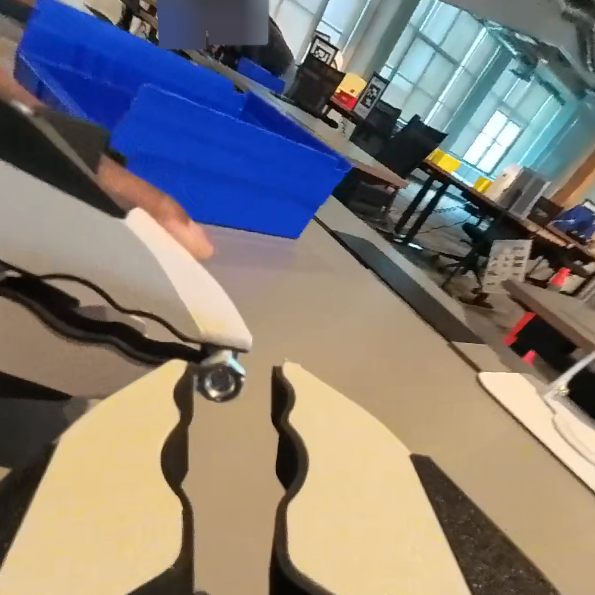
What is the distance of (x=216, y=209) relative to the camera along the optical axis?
50.5cm

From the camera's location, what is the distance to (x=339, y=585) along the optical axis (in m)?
0.061

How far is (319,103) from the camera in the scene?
13.677 feet

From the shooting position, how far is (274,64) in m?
4.222

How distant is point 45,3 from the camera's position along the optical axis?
48.8 cm

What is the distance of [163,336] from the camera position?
282mm

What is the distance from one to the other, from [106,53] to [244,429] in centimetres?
46.8

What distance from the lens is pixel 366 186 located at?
332.9cm

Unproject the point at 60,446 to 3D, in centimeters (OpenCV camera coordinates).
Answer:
(-4.5, 2.8, 8.2)

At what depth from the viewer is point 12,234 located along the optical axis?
0.434ft

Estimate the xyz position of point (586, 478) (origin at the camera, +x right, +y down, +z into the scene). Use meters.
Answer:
(0.258, 0.170, 0.451)

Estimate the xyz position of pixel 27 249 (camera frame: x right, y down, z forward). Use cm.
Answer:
(-7.8, -1.3, 13.4)

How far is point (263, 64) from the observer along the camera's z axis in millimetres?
4193

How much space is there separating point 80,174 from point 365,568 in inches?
4.65
